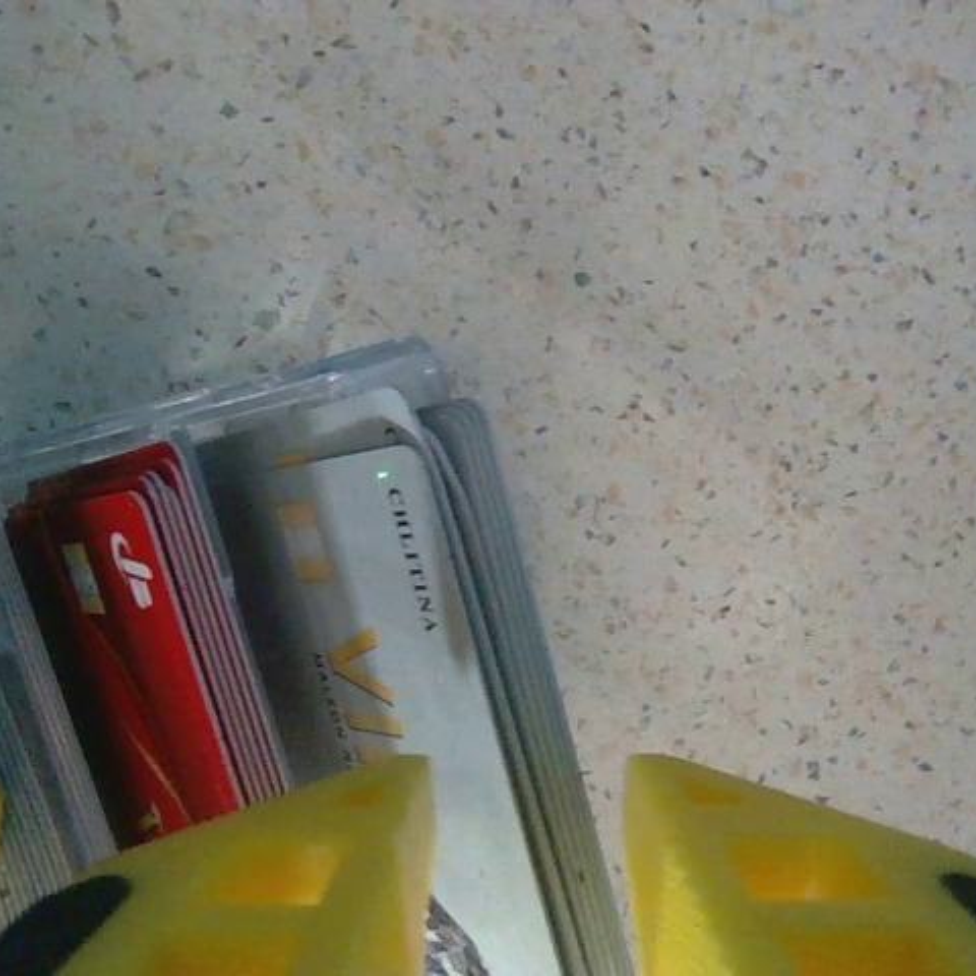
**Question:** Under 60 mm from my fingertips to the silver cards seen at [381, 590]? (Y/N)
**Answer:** Y

